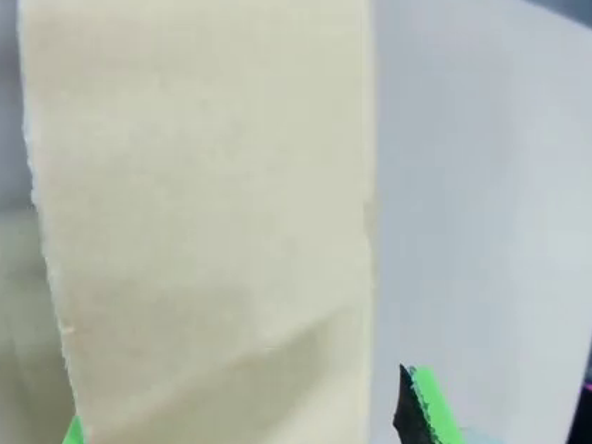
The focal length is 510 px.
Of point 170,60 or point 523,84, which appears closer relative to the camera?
point 170,60

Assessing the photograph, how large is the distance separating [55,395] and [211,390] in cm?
13.7

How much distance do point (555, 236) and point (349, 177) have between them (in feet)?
1.29

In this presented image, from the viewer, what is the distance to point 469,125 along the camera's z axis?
1.219 ft

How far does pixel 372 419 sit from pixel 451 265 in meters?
0.13

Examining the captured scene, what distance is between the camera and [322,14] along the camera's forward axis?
0.479 ft

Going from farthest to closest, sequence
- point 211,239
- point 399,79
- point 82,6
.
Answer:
point 399,79, point 211,239, point 82,6

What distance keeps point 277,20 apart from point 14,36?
0.13 meters

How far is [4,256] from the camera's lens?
20.3 centimetres

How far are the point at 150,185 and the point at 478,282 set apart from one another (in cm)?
35.0

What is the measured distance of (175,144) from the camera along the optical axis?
0.383ft

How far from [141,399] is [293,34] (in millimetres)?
105

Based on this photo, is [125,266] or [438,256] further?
[438,256]

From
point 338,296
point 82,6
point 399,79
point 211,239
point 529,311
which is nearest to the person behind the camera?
point 82,6

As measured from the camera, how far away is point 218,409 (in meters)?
0.14

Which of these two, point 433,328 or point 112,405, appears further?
point 433,328

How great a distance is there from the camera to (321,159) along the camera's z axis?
15.6 cm

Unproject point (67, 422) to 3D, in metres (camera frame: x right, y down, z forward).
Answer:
(-0.116, 0.101, 0.229)

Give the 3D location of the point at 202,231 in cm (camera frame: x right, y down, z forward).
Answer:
(-2.3, 0.2, 12.6)

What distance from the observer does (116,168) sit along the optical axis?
107 millimetres

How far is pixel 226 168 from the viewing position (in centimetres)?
12.8

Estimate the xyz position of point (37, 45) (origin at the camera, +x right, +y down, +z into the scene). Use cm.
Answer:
(-5.2, -3.7, 9.2)

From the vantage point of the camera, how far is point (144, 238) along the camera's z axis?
11.4cm
